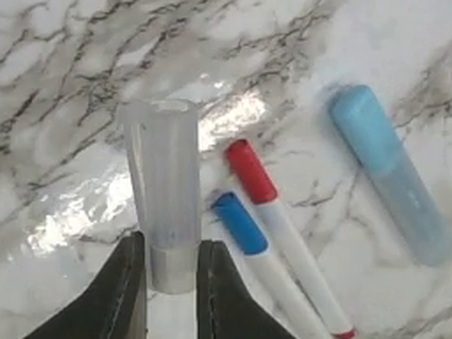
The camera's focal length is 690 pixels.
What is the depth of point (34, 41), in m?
0.266
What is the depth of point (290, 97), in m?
0.333
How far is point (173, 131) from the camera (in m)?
0.144
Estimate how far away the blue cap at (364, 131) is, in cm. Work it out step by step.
Actual size: about 2.4 cm
Edge pixels: (347, 143), (387, 117)
Apparent size = sqrt((387 - 347)^2 + (143 - 117)^2) = 48 px
Distance = focal length * actual size / apparent size = 690 * 2.4 / 48 = 34.5 cm
